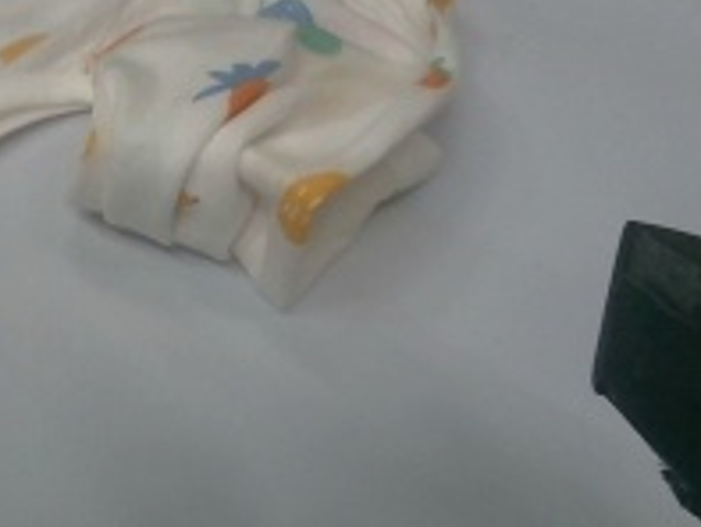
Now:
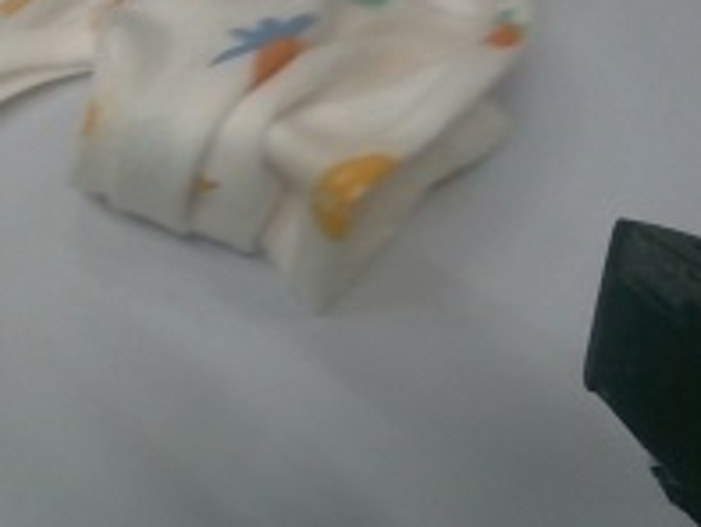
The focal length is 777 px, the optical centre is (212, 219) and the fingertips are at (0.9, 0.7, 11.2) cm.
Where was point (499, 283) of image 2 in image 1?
[448, 290]
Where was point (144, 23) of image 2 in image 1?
[134, 65]
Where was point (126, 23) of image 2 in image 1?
[119, 65]
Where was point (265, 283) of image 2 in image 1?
[237, 287]
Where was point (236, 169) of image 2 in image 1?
[214, 186]
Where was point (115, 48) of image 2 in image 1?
[111, 85]
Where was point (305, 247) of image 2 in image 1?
[272, 251]
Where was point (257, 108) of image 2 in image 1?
[232, 136]
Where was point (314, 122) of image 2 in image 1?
[279, 147]
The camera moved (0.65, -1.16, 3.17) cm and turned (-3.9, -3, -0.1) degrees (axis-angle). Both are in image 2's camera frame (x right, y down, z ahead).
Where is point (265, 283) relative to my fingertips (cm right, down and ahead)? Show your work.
In image 1: (237, 287)
Lens distortion: small
Corrected for the turn = (237, 287) rotated by (3.9, 3, 0.1) degrees = (278, 234)
Disparity in y = 234 − 283 = -49 px
Pixels from centre = 234 − 219 = 15 px
Depth = (focal length × move down − pixels from centre × move ahead) / disparity = (777 × (-1.16) − 15 × 3.17) / (-49) = (-901.32 − 47.55) / (-49) = -948.87 / (-49) = 19.4 cm
Right of the camera = (x − centre x) × depth / focal length = (265 − 212) × 19.4 / 777 = 1.3 cm
Down from the camera = (y − centre y) × depth / focal length = (283 − 219) × 19.4 / 777 = 1.6 cm
From the fingertips = (right, down, depth) − fingertips = (1.3, 1.6, 19.4) − (0.9, 0.7, 11.2) = (0.4, 0.9, 8.2) cm
Between the fingers? no
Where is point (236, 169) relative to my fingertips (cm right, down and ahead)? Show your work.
In image 1: (214, 186)
Lens distortion: small
Corrected for the turn = (214, 186) rotated by (3.9, 3, 0.1) degrees = (255, 133)
Disparity in y = 133 − 169 = -36 px
Pixels from centre = 133 − 219 = -86 px
Depth = (focal length × move down − pixels from centre × move ahead) / disparity = (777 × (-1.16) − (-86) × 3.17) / (-36) = (-901.32 − (-272.62)) / (-36) = -628.7 / (-36) = 17.5 cm
Right of the camera = (x − centre x) × depth / focal length = (236 − 212) × 17.5 / 777 = 0.5 cm
Down from the camera = (y − centre y) × depth / focal length = (169 − 219) × 17.5 / 777 = -1.1 cm
From the fingertips = (right, down, depth) − fingertips = (0.5, -1.1, 17.5) − (0.9, 0.7, 11.2) = (-0.4, -1.8, 6.3) cm
Between the fingers? no
